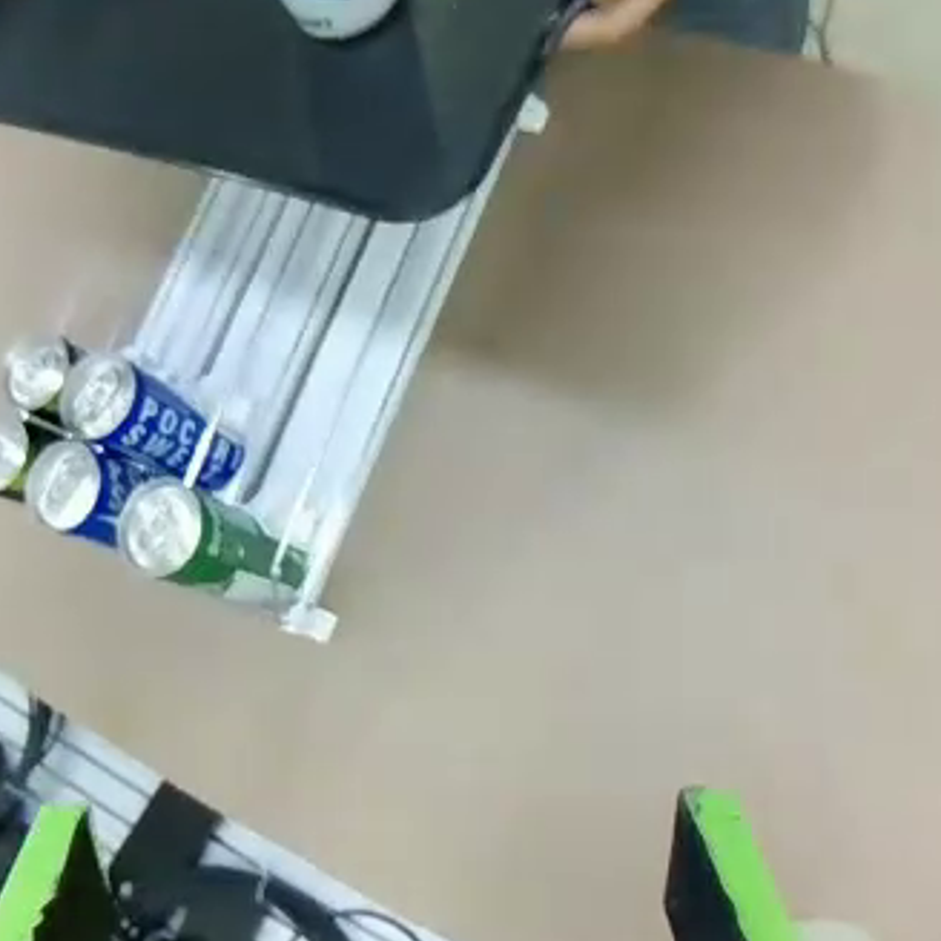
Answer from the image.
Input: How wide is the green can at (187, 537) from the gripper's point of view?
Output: 5 cm or so.
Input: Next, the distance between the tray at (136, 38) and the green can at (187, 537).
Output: My estimate is 27 cm.
